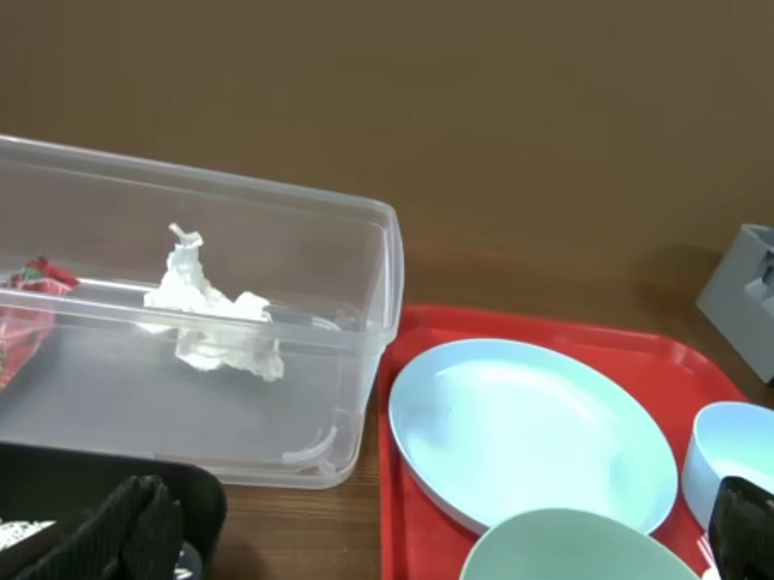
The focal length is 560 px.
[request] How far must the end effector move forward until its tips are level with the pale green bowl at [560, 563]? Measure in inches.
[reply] 4.6 in forward.
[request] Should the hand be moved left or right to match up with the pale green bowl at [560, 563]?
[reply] Looks like right.
